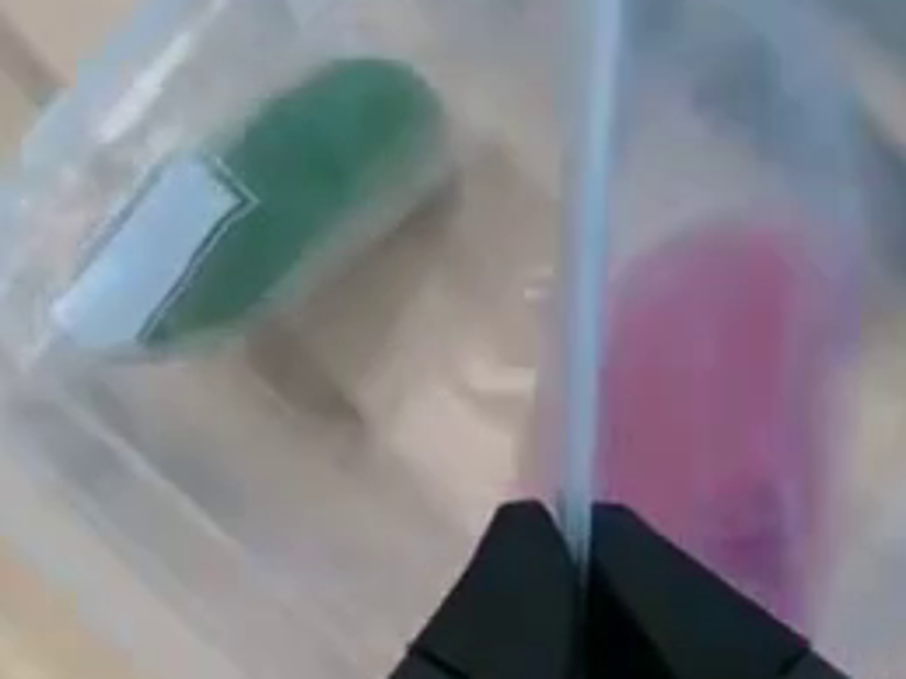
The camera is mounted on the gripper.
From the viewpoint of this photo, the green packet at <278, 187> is 36 centimeters away.
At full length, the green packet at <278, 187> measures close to 14 centimeters.
